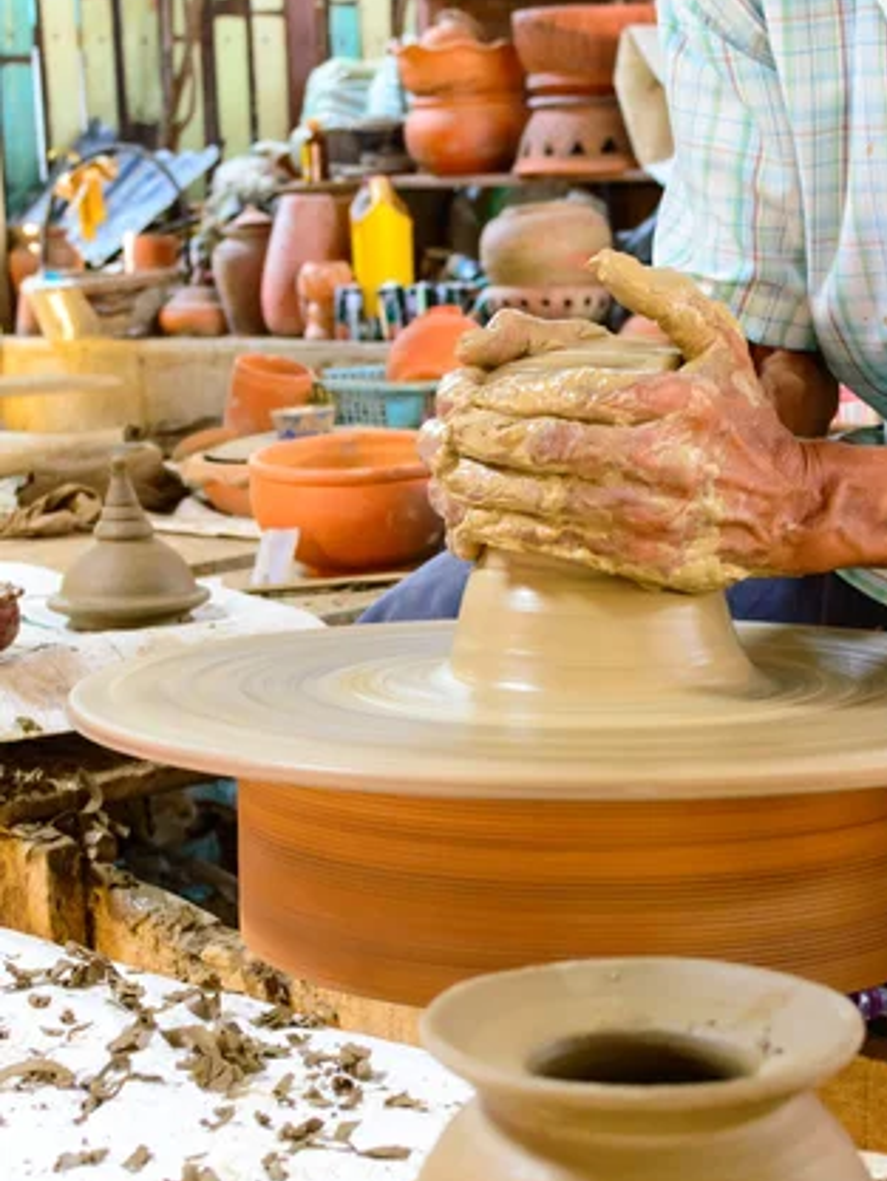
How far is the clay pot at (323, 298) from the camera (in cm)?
725.8
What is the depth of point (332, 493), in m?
3.88
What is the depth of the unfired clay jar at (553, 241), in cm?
604.7
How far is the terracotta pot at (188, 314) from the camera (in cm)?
810.9
